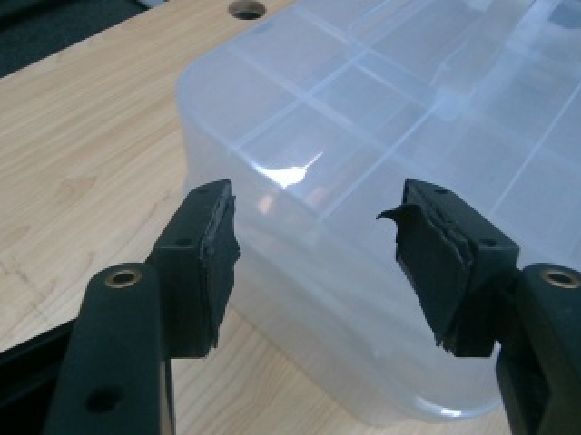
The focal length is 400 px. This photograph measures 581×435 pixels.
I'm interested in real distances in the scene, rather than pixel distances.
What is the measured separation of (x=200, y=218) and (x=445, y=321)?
0.198 ft

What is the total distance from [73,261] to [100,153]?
11.3 centimetres

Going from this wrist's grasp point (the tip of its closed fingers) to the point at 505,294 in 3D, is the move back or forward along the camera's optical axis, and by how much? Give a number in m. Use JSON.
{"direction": "back", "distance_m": 0.035}

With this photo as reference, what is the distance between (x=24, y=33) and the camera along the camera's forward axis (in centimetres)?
148.2

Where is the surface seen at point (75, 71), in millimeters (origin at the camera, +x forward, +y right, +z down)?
(426, -234, -159)

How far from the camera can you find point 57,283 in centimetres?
29.8

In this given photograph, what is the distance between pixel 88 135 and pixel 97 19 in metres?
1.505

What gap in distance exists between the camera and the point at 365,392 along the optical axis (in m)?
0.226

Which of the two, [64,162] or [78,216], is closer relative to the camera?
[78,216]

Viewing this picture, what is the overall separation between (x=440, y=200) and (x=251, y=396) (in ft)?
0.715

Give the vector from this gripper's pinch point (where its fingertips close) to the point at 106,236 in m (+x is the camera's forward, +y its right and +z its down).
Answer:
(0.209, -0.160, 0.008)

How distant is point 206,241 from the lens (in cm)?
8.3

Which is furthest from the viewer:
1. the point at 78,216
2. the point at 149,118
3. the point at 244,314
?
the point at 149,118

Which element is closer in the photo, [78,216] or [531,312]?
[531,312]

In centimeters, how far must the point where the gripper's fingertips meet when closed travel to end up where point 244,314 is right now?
19.3

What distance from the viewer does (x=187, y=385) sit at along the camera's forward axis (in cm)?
26.6

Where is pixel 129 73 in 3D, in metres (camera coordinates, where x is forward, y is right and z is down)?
(0.432, -0.177, -0.159)

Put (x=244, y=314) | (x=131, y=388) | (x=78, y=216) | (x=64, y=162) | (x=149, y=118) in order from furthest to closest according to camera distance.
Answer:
(x=149, y=118) > (x=64, y=162) > (x=78, y=216) > (x=244, y=314) > (x=131, y=388)

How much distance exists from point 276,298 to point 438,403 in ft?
0.288

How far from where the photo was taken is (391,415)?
0.757 feet

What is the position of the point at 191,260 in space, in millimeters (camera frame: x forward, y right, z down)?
(79, -20, 9)

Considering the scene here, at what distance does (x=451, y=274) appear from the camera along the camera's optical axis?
3.40 inches

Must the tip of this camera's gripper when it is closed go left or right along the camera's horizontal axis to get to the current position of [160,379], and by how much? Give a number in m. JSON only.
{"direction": "left", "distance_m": 0.027}

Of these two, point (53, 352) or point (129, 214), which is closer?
point (53, 352)

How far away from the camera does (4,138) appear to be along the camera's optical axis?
36.9cm

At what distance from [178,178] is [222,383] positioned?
0.599 ft

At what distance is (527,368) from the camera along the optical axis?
0.237 ft
